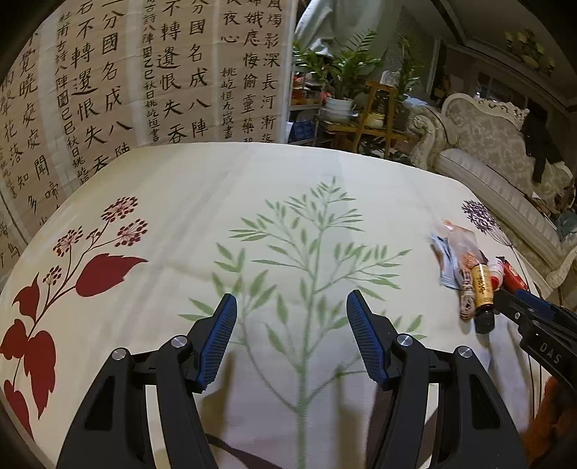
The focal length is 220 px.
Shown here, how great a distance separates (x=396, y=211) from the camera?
25.7 centimetres

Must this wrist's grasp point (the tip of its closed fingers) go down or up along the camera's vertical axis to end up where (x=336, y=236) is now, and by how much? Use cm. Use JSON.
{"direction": "up", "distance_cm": 4.1}

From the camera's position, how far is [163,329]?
12.8 centimetres

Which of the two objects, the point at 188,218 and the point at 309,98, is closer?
the point at 188,218

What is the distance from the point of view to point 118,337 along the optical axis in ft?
0.376

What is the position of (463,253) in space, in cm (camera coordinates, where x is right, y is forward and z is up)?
(18.8, 18.7, -1.1)

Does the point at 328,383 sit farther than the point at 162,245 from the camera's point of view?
No

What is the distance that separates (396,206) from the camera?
26.5cm

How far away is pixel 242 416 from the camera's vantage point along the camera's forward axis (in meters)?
0.096

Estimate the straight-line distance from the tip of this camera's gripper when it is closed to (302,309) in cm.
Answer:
2.8

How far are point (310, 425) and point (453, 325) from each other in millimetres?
143

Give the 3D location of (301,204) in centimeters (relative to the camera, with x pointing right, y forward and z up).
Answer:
(1.1, 24.6, 4.3)

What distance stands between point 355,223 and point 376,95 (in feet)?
3.789

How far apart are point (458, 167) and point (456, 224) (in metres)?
1.349

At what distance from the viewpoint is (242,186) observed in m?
0.265

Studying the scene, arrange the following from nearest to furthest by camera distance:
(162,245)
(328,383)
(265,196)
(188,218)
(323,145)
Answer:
(328,383), (162,245), (188,218), (265,196), (323,145)

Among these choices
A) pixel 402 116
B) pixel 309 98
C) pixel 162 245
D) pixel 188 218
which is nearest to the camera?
pixel 162 245

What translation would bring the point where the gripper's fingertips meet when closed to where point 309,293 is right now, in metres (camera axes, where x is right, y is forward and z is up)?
(0.014, 0.033, -0.003)

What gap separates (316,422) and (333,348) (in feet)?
0.170

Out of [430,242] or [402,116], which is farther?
[402,116]

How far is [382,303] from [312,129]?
1.416 meters

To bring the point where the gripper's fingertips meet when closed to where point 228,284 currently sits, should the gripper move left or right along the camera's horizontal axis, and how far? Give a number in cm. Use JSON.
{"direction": "left", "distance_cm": 4.8}

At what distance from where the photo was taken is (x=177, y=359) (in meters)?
0.063

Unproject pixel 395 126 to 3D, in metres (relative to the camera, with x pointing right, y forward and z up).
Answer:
(0.626, 1.094, 0.700)

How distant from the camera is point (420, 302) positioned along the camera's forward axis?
0.532 ft

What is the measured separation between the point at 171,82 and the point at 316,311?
816 millimetres

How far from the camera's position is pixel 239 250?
0.188m
